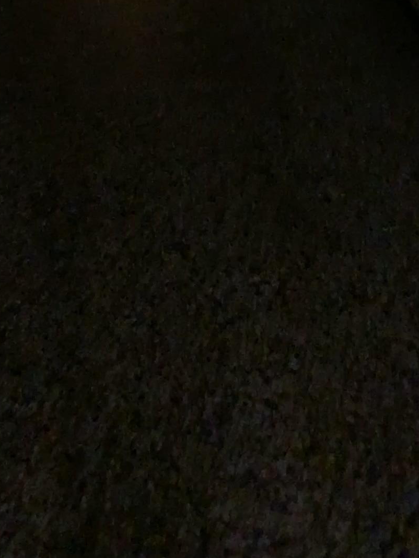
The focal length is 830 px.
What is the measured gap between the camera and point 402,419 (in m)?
1.70

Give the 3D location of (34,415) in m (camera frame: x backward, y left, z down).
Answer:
(-1.68, 0.34, 0.27)

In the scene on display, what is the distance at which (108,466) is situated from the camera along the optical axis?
5.23ft

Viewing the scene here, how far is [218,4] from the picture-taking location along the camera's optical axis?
327 centimetres

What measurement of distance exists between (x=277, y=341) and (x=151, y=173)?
2.35 ft

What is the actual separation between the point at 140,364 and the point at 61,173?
0.76 meters

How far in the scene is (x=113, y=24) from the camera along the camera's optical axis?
10.1 ft

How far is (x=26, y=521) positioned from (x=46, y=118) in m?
1.40

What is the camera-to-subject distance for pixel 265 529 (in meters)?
1.51

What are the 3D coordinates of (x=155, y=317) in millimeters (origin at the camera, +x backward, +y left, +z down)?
(-1896, 121, 87)

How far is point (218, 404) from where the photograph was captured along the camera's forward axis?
1715 millimetres

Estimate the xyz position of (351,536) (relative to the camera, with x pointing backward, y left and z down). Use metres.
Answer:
(-1.50, -0.25, 0.45)

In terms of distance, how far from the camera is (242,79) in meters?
2.78

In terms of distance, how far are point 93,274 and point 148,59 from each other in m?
1.16

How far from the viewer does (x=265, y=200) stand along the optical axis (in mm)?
2245

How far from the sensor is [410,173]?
2.38m
